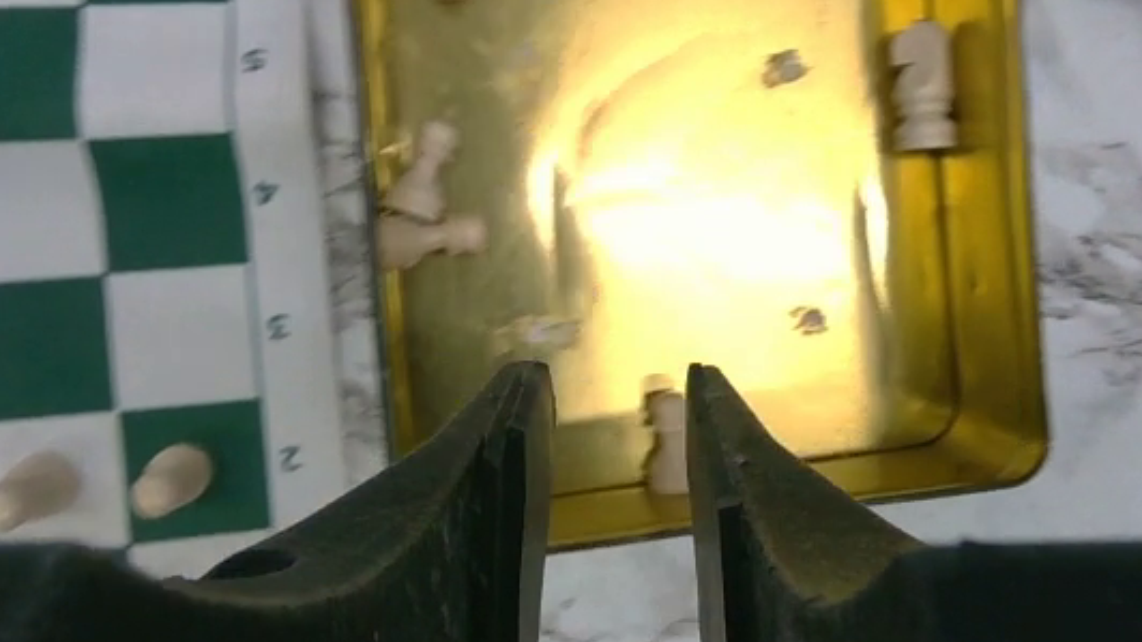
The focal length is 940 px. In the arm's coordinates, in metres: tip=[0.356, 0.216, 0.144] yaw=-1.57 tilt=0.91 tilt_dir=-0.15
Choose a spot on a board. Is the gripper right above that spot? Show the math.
Board: pixel (26, 196)
Where the gripper would land: (554, 344)
Error right in the image ≈ -0.138 m
Error up in the image ≈ 0.041 m
Image right, in the arm's axes = (cos(yaw), sin(yaw)) = (cos(-1.57), sin(-1.57)) = (0.001, -1.000)
Image up, in the arm's axes = (-sin(yaw), cos(yaw)) = (1.000, 0.001)
Move = error right × image right + error up × image up = -0.138 × (0.001, -1.000) + 0.041 × (1.000, 0.001) = (0.041, 0.138) m
Goal = tip + move = (0.356, 0.216) + (0.041, 0.138) = (0.397, 0.354) m
Distance to move = √(0.041² + 0.138²) = 0.144 m
Lined up (within 0.02 m)? 0.144 ≥ 0.02, so no
